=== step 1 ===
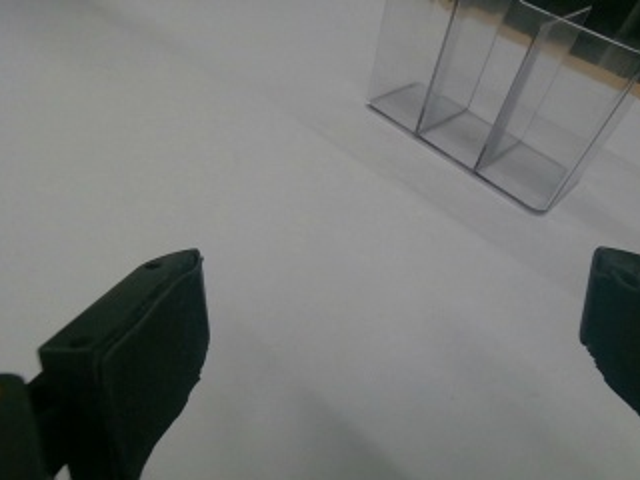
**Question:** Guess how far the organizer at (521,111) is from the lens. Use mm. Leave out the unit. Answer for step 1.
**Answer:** 198

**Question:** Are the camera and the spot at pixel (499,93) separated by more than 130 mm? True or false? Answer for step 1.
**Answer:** true

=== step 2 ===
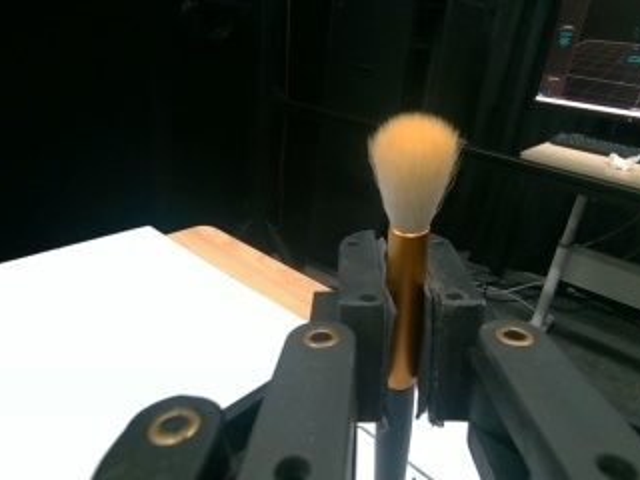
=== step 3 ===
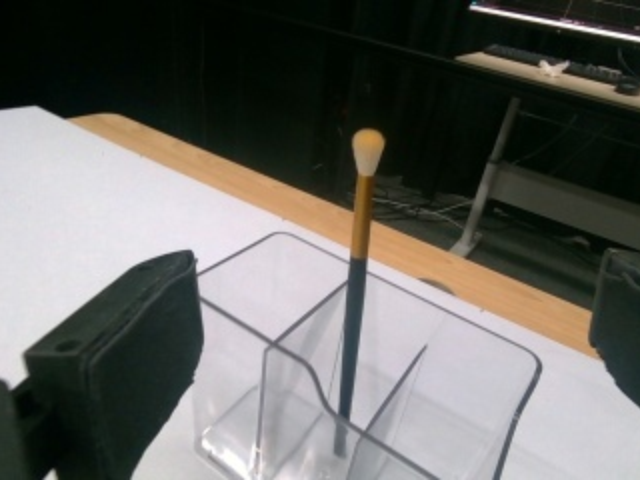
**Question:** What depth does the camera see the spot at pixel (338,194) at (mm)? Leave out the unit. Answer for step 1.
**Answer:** 212

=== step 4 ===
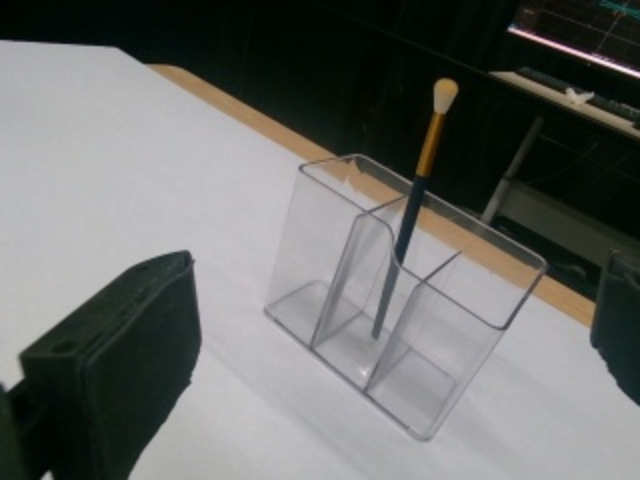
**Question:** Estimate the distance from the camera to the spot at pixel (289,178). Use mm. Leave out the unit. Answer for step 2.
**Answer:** 1617

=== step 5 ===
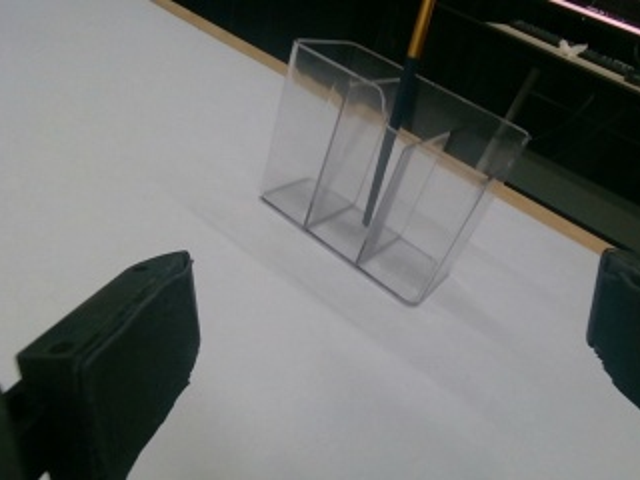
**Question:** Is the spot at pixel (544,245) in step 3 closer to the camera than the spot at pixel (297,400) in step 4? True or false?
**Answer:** false

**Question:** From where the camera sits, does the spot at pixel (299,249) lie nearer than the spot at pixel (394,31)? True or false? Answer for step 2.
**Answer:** false

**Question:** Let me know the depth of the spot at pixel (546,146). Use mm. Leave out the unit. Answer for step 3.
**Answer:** 1545

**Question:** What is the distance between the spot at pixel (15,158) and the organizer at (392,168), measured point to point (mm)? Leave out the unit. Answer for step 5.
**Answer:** 209

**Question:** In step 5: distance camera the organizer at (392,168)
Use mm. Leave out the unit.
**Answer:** 221

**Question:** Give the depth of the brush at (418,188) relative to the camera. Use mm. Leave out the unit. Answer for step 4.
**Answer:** 245

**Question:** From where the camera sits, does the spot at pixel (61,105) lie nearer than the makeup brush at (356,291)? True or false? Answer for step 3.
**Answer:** false

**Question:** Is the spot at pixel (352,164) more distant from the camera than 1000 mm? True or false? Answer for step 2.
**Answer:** true

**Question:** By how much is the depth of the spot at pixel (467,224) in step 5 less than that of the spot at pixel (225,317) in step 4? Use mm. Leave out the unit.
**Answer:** 54

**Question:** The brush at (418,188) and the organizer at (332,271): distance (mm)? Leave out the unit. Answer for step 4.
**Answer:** 68

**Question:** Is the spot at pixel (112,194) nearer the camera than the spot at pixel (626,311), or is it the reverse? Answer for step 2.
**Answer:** spot at pixel (112,194)

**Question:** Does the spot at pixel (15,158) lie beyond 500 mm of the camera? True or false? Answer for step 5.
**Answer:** false

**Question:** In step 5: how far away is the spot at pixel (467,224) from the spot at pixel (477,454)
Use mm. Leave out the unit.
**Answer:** 106

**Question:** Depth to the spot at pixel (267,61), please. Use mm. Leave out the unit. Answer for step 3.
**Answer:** 1466

